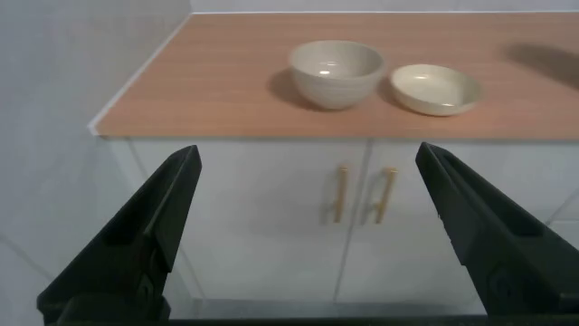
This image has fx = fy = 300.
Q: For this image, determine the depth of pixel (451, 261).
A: 65.9cm
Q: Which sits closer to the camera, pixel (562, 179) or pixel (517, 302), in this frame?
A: pixel (517, 302)
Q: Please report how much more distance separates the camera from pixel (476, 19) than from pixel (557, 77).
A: 17.9cm
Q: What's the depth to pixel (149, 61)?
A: 58.9cm
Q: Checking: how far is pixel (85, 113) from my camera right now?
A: 43.7cm
